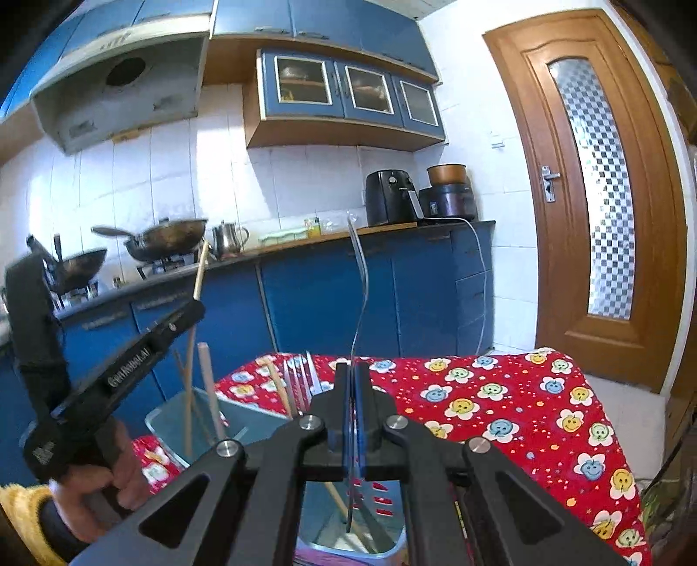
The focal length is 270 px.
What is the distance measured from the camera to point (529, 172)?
3.229 ft

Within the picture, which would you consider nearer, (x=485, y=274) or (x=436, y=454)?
(x=436, y=454)

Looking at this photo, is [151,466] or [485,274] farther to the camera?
[485,274]

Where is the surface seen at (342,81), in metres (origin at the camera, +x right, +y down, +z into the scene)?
(-0.031, -1.031, 0.927)

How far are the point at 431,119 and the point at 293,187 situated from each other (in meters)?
0.91

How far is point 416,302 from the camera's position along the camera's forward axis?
3.437 ft

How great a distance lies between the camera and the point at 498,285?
4.463 ft

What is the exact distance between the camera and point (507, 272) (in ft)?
4.23

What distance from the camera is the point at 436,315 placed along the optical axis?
1127 millimetres

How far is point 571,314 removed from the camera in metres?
0.99

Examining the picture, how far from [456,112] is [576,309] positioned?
1.28 m

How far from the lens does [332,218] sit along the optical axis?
1.34 metres

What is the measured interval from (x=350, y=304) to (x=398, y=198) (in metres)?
0.60

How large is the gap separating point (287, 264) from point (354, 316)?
28.7cm

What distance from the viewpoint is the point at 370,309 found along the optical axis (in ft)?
3.05

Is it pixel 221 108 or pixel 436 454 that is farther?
pixel 221 108

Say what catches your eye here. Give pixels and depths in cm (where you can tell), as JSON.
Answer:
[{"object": "forks", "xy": [301, 379]}, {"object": "grey holder", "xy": [174, 418], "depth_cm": 17.2}, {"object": "thin metal utensil", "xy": [365, 284]}, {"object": "red-clothed desk", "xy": [501, 392], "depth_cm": 28.0}]

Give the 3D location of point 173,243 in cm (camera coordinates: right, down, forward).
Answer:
(-56.3, -19.1, 70.8)
